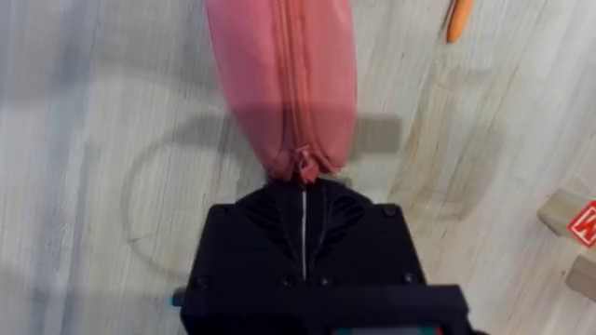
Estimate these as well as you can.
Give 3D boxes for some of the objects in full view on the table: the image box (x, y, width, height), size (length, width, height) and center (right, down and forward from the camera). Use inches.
- wooden block: [537, 189, 54, 54]; [1.4, 0.7, 1.0]; [8.3, 1.4, 10.6] in

